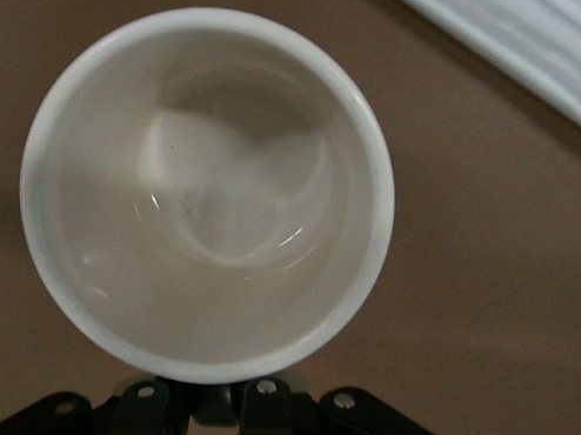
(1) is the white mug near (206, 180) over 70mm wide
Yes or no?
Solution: yes
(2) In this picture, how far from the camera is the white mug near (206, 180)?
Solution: Its depth is about 19.9cm.
